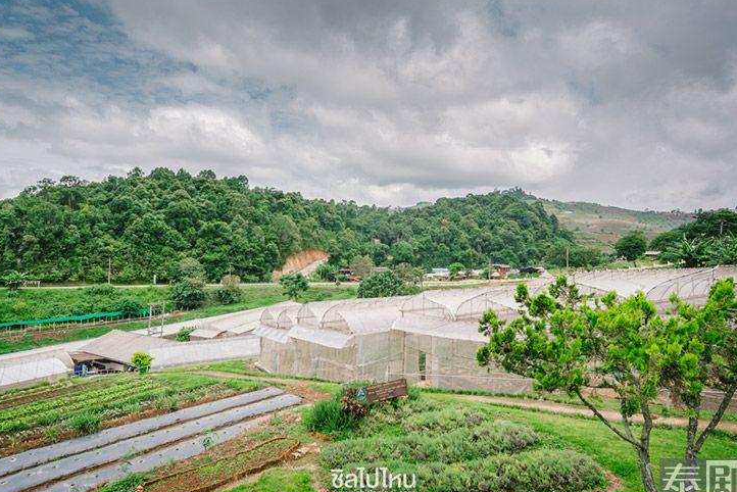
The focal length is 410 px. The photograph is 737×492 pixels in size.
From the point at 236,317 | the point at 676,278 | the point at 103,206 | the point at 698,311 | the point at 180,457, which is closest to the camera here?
the point at 698,311

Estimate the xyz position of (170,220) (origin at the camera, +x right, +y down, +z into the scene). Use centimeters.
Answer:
(-3177, -399, 6599)

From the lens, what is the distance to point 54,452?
446 inches

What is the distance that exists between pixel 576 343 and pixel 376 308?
15.6 metres

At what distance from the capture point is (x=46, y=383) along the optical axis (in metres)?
23.3

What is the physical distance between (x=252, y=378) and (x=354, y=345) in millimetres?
5680

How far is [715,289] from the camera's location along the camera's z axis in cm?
640

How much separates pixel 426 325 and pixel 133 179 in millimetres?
72474

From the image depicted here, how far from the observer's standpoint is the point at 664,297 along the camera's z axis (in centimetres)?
1979

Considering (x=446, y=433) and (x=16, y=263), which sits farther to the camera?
(x=16, y=263)

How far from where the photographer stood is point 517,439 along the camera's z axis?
410 inches

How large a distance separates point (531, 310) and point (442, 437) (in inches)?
196

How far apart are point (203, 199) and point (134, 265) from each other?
676 inches

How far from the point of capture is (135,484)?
918 centimetres

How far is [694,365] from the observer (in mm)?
5229

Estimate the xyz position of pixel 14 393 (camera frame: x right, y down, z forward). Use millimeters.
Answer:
(-17803, 7438, 20861)

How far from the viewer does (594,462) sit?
9.50 m

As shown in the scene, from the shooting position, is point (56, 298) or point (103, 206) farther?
point (103, 206)

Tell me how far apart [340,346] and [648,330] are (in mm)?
13204

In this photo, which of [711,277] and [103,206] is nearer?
[711,277]

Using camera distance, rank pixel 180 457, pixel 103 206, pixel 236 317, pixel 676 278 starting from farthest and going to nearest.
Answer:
pixel 103 206
pixel 236 317
pixel 676 278
pixel 180 457

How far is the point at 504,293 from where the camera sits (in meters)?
21.6

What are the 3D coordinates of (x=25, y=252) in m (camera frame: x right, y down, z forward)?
(-45.58, 0.91, 54.73)
